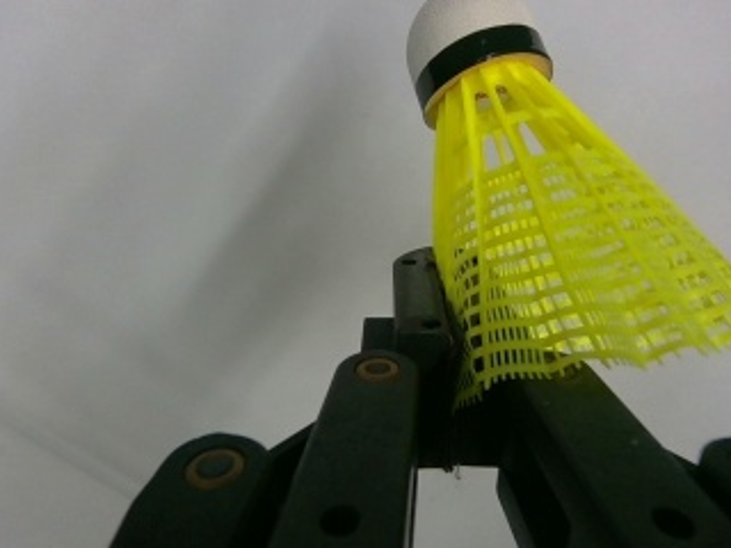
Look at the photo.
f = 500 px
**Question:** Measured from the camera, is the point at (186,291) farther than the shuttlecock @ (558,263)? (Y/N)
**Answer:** Y

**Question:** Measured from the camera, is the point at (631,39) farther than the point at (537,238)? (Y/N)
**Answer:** Y

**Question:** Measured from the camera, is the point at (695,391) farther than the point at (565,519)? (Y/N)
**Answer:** Y

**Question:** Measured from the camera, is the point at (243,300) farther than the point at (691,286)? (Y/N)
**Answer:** Y

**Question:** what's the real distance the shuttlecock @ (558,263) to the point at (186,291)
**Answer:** 6.0 in

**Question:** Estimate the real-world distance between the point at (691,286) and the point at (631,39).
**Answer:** 6.0 in

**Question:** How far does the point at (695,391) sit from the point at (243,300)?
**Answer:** 7.6 in

